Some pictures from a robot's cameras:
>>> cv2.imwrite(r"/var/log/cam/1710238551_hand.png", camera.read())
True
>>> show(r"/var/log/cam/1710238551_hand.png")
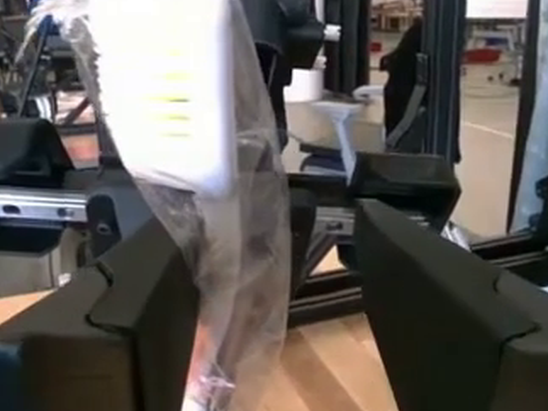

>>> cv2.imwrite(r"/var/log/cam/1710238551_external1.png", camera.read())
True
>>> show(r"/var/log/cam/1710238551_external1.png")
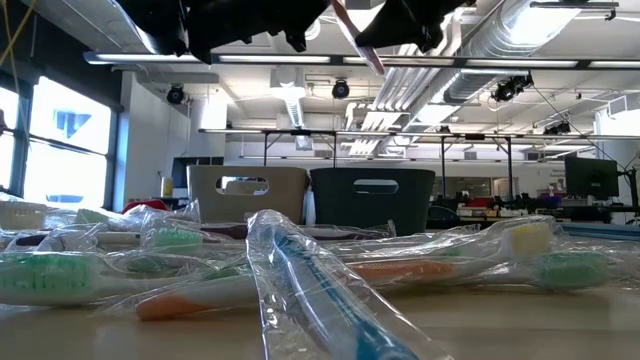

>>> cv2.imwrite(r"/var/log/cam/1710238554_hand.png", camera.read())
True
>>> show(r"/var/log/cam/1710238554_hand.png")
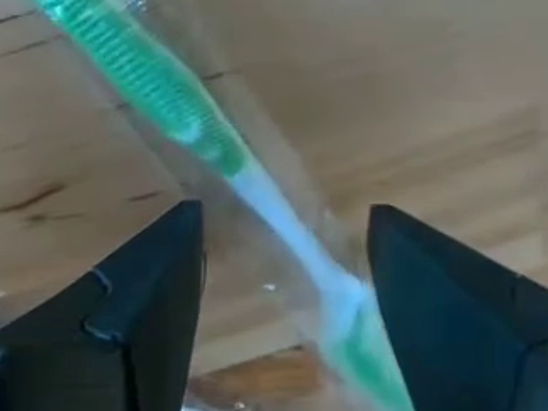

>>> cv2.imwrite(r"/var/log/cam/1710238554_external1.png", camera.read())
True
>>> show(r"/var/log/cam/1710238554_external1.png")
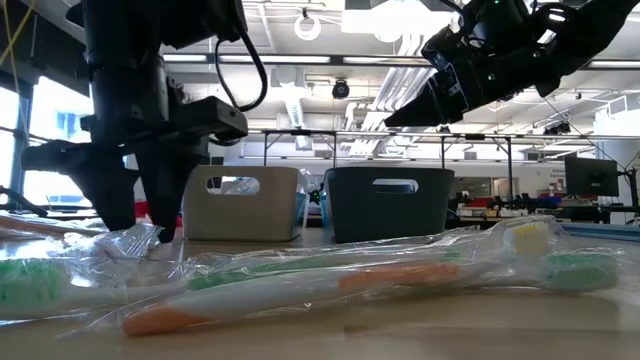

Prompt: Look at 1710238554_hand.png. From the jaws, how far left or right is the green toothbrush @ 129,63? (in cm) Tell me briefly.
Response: Something like 2.7 centimetres to the left.

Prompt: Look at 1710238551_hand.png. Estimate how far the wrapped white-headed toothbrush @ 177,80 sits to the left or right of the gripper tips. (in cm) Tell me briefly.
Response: Approximately 1.7 centimetres to the left.

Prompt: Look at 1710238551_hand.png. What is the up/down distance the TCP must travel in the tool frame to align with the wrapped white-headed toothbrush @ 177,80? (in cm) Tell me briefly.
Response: That's 3.8 centimetres up, gripper frame.

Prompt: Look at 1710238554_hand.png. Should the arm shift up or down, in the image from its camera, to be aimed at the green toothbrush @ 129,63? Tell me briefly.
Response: Up, in the camera frame.

